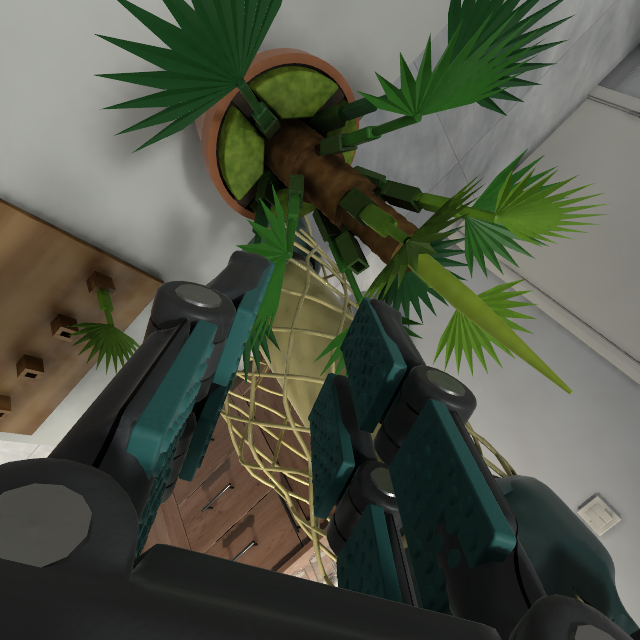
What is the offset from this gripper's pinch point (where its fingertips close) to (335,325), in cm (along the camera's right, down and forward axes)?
(4.9, -0.1, 98.2)

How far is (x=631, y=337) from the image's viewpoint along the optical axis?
4.882ft

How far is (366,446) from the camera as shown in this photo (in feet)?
0.382

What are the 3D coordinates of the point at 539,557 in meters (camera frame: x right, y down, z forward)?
(0.324, 0.351, 0.627)

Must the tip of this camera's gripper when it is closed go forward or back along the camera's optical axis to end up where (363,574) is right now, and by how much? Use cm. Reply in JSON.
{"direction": "back", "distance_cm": 4.2}

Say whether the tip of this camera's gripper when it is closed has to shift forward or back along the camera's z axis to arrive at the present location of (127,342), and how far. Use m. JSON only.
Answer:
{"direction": "forward", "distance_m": 0.317}

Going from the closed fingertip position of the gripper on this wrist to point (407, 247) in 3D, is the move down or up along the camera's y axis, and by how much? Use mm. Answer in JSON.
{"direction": "up", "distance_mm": 52}

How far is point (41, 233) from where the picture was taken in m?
0.421

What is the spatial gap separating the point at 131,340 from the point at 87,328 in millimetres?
49

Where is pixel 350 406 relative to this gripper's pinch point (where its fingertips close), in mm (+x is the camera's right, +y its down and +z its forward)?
(18, 11, 3)

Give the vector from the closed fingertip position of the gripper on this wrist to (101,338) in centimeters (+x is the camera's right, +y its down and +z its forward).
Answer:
(-20.7, 0.3, 29.2)

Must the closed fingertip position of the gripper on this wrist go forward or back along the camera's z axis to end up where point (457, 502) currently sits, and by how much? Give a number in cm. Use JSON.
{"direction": "back", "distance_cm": 6.2}

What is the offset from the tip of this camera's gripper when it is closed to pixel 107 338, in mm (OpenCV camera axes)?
(-204, 3, 297)

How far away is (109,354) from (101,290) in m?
0.083

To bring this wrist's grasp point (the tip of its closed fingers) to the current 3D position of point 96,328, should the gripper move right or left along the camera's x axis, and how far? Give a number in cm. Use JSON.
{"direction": "left", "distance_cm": 21.2}

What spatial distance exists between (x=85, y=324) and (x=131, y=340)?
0.051 meters

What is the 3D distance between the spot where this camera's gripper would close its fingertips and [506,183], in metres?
0.165

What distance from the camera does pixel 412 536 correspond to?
0.246 feet

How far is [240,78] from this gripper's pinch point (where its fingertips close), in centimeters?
19.5

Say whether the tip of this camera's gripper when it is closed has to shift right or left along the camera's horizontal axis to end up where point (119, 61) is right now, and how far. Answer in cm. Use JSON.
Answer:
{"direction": "left", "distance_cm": 16.7}
